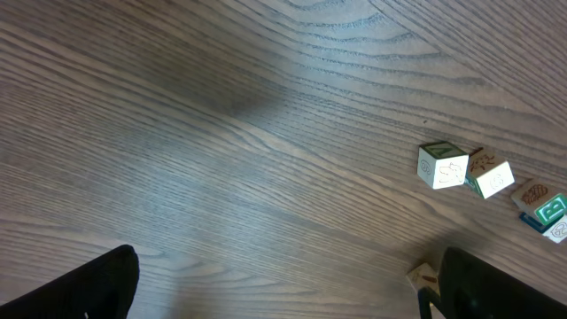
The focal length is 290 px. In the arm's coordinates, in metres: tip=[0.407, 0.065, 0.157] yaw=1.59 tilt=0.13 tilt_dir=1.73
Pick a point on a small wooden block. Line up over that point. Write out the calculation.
Small wooden block: at (538, 198)
Going straight down, the gripper lands at: (260, 118)
Gap right in the picture ≈ 0.278 m
Gap up in the picture ≈ -0.084 m
Picture right, in the arm's axes = (cos(yaw), sin(yaw)) = (cos(1.59), sin(1.59)) = (-0.019, 1.000)
Picture up, in the arm's axes = (-sin(yaw), cos(yaw)) = (-1.000, -0.019)
Move = gap right × picture right + gap up × picture up = 0.278 × (-0.019, 1.000) + (-0.084) × (-1.000, -0.019) = (0.079, 0.280) m
New position = tip + move = (0.407, 0.065) + (0.079, 0.280) = (0.486, 0.345) m
Distance to move = √(0.079² + 0.280²) = 0.291 m
Lined up before moving (within 0.02 m)? 0.291 ≥ 0.02, so no
